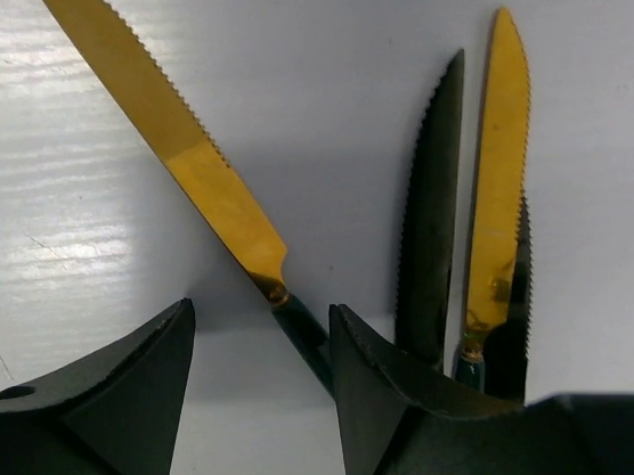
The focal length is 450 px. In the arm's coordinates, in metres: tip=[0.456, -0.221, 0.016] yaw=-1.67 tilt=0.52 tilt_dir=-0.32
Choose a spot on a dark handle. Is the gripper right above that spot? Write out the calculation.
Dark handle: pixel (306, 333)
Spot straight below the gripper: (259, 304)
Offset right in the picture ≈ 0.016 m
Offset up in the picture ≈ -0.009 m
Picture right, in the arm's axes = (cos(yaw), sin(yaw)) = (cos(-1.67), sin(-1.67)) = (-0.099, -0.995)
Picture up, in the arm's axes = (-sin(yaw), cos(yaw)) = (0.995, -0.099)
Move = offset right × picture right + offset up × picture up = 0.016 × (-0.099, -0.995) + (-0.009) × (0.995, -0.099) = (-0.011, -0.015) m
New position = tip + move = (0.456, -0.221) + (-0.011, -0.015) = (0.445, -0.236) m
Distance to move = √((-0.011)² + (-0.015)²) = 0.019 m
Lined up (within 0.02 m)? 0.019 < 0.02, so yes
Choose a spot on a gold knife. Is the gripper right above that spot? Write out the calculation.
Gold knife: pixel (103, 38)
Spot straight below the gripper: (259, 304)
Offset right in the picture ≈ -0.040 m
Offset up in the picture ≈ 0.081 m
Picture right, in the arm's axes = (cos(yaw), sin(yaw)) = (cos(-1.67), sin(-1.67)) = (-0.099, -0.995)
Picture up, in the arm's axes = (-sin(yaw), cos(yaw)) = (0.995, -0.099)
Move = offset right × picture right + offset up × picture up = -0.040 × (-0.099, -0.995) + 0.081 × (0.995, -0.099) = (0.085, 0.032) m
New position = tip + move = (0.456, -0.221) + (0.085, 0.032) = (0.541, -0.189) m
Distance to move = √(0.085² + 0.032²) = 0.091 m
Lined up (within 0.02 m)? 0.091 ≥ 0.02, so no
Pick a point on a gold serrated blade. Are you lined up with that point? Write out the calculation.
Gold serrated blade: pixel (505, 111)
Spot straight below the gripper: (259, 304)
Offset right in the picture ≈ 0.073 m
Offset up in the picture ≈ 0.064 m
Picture right, in the arm's axes = (cos(yaw), sin(yaw)) = (cos(-1.67), sin(-1.67)) = (-0.099, -0.995)
Picture up, in the arm's axes = (-sin(yaw), cos(yaw)) = (0.995, -0.099)
Move = offset right × picture right + offset up × picture up = 0.073 × (-0.099, -0.995) + 0.064 × (0.995, -0.099) = (0.056, -0.079) m
New position = tip + move = (0.456, -0.221) + (0.056, -0.079) = (0.512, -0.300) m
Distance to move = √(0.056² + (-0.079)²) = 0.097 m
Lined up (within 0.02 m)? 0.097 ≥ 0.02, so no
